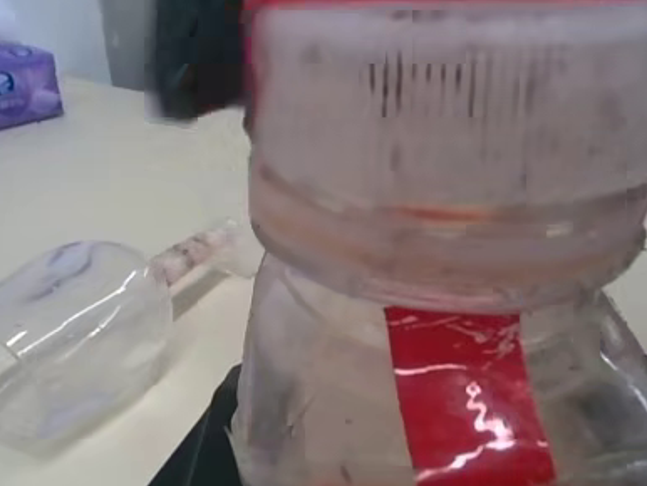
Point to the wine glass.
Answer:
(74, 342)

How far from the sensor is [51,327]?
0.267m

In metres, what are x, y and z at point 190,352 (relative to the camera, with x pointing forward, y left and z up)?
(0.332, 0.066, -0.055)

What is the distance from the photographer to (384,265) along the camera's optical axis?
2.30 inches

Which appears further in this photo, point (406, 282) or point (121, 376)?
point (121, 376)

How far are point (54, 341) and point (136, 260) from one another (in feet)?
0.163

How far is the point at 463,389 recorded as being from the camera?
0.185 ft

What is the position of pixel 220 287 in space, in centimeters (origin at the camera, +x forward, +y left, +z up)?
(38.5, 5.9, -2.6)

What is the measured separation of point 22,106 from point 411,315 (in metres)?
0.690

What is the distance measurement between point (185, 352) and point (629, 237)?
0.966 feet

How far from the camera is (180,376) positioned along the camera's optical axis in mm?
316

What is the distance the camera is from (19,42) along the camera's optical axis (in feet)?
2.275

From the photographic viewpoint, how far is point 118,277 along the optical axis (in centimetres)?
28.6

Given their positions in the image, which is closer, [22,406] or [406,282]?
[406,282]

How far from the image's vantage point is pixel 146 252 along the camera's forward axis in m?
0.422

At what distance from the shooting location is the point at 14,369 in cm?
26.5

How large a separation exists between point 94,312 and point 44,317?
1.9 centimetres
